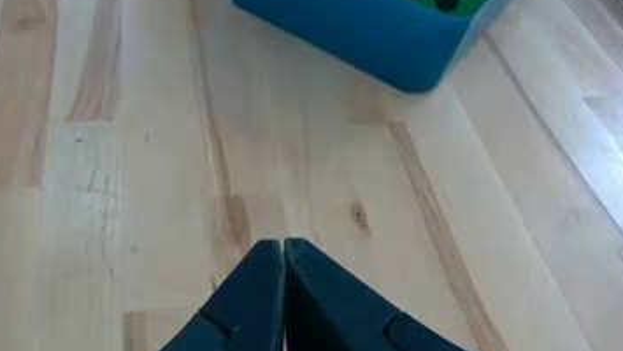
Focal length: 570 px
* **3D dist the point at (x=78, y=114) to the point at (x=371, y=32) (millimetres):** 190
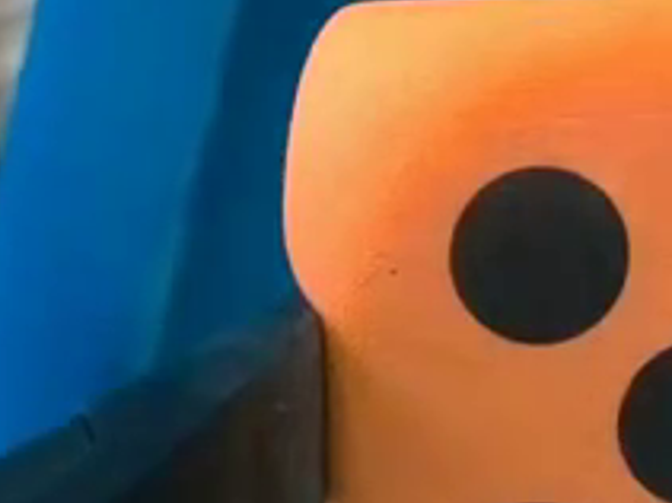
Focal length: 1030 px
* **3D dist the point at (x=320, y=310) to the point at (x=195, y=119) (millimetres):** 193
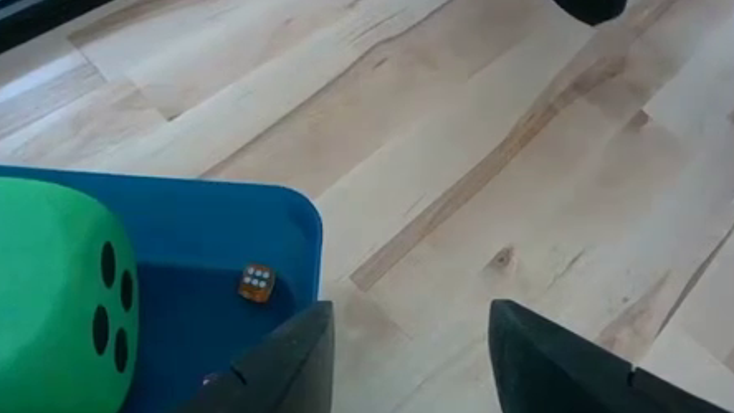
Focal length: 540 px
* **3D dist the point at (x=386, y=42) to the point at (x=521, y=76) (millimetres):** 90
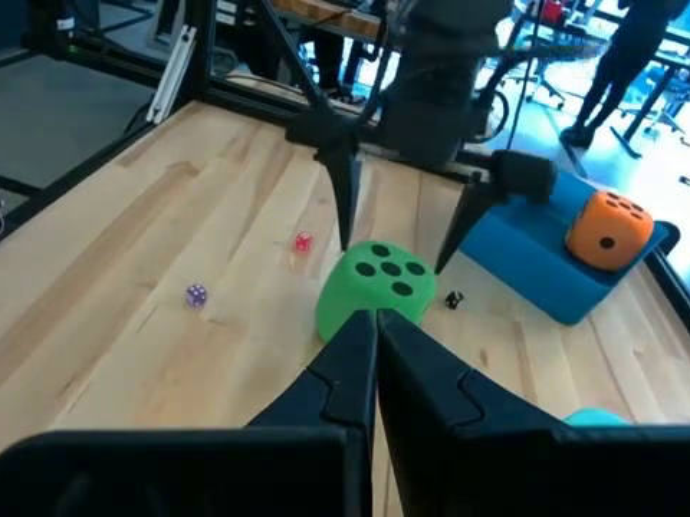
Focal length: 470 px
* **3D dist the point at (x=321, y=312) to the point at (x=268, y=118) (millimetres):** 445
